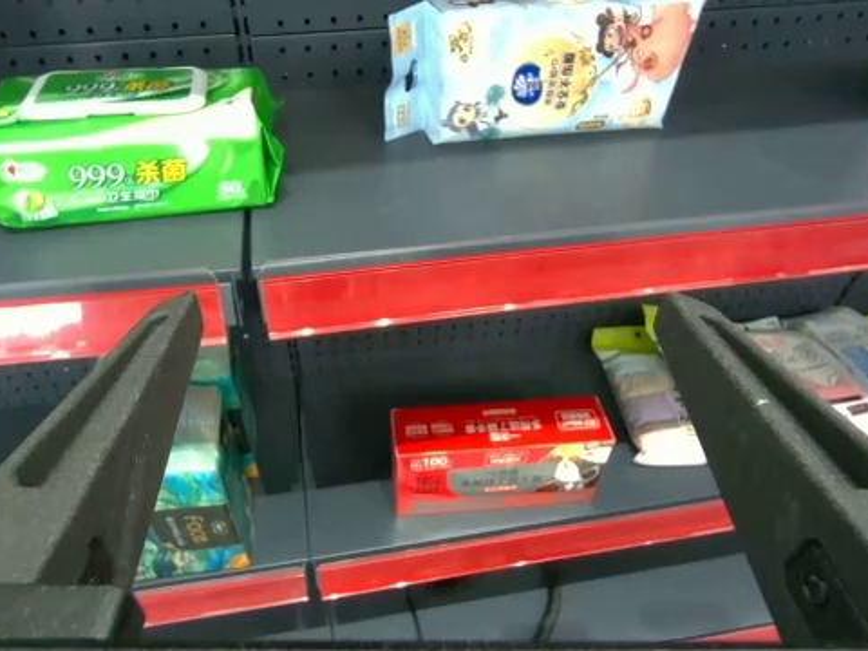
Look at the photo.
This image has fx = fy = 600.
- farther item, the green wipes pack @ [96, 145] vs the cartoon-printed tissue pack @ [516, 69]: cartoon-printed tissue pack
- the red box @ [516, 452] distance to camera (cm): 63.5
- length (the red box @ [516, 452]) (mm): 235
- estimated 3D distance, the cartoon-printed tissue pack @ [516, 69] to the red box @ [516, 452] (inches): 14.8
